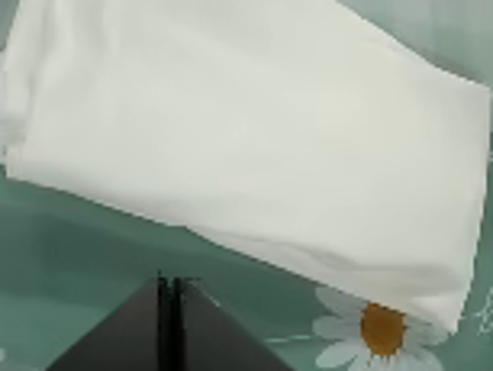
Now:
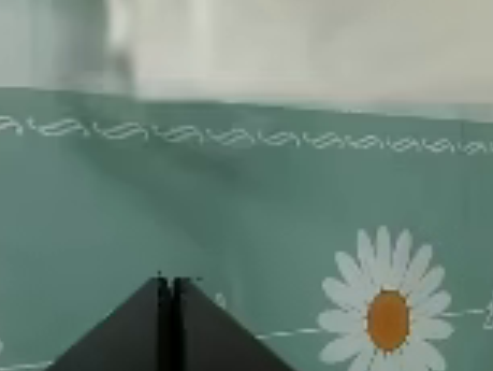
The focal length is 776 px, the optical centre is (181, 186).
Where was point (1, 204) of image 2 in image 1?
[0, 218]
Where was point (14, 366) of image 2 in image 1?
out of view
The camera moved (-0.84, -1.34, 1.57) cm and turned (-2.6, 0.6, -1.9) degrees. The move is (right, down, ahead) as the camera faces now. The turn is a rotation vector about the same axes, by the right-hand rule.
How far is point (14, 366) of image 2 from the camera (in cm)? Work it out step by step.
Same point in image 1: out of view, so can't triangulate
Estimated depth ≈ 36.1 cm
